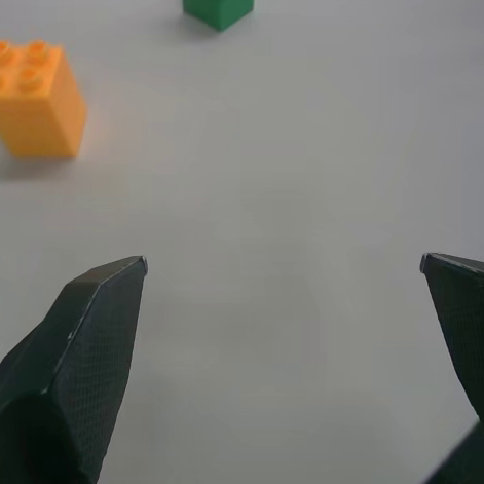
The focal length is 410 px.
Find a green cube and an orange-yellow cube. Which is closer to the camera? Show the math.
Green cube: at (218, 8), depth ≈ 21.0 cm
Orange-yellow cube: at (27, 94), depth ≈ 14.8 cm
Depths: 14.8 < 21.0
Answer: orange-yellow cube
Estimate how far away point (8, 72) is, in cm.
15.1
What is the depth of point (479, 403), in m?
0.076
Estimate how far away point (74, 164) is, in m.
0.177
